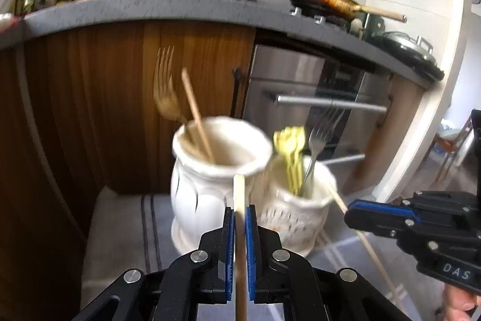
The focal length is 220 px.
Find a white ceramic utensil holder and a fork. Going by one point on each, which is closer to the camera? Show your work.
White ceramic utensil holder: at (201, 186), depth ≈ 16.6 cm
Fork: at (163, 79), depth ≈ 37.0 cm
Comparison: 16.6 < 37.0
Closer: white ceramic utensil holder
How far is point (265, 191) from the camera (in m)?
0.197
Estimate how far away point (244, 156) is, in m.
0.211
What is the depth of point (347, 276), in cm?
6.1
